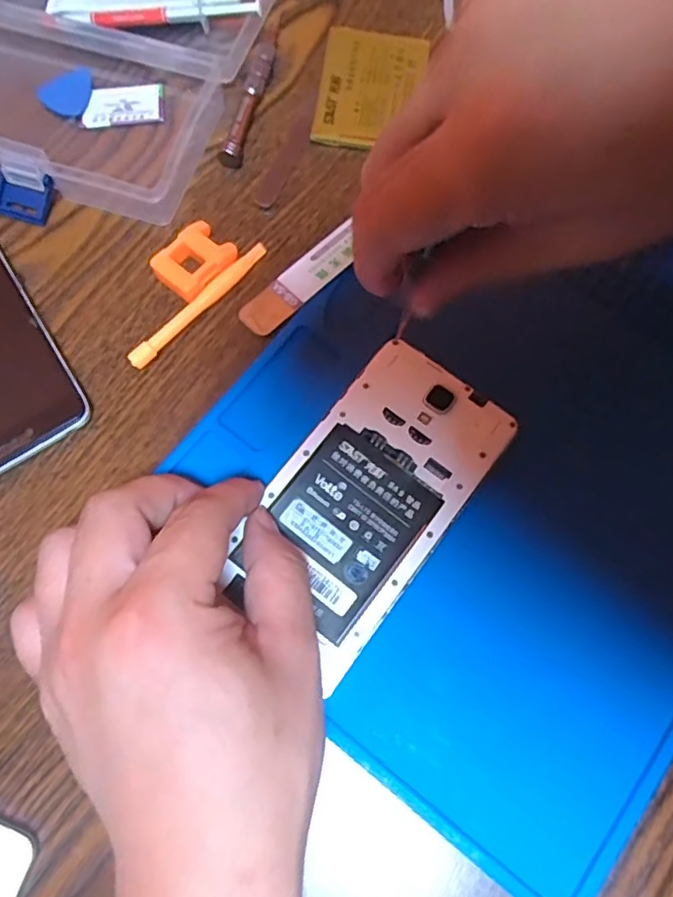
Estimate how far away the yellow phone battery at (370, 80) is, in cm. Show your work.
Edges: (382, 33), (360, 149)
True span ≈ 6.2 cm
Span in pixels = sqrt((382 - 360)^2 + (149 - 33)^2) = 118 px
Focal length ≈ 590 px
Depth = focal length * true span / span in pixels = 590 * 6.2 / 118 = 31.0 cm
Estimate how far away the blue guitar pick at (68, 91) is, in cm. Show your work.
Edges: (36, 92), (91, 92)
True span ≈ 2.9 cm
Span in pixels = 91 - 36 = 55 px
Depth = focal length * true span / span in pixels = 590 * 2.9 / 55 = 31.1 cm
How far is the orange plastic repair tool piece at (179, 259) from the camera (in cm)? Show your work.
Edges: (176, 294), (232, 242)
True span ≈ 3.6 cm
Span in pixels = sqrt((232 - 176)^2 + (294 - 242)^2) = 76 px
Depth = focal length * true span / span in pixels = 590 * 3.6 / 76 = 27.9 cm
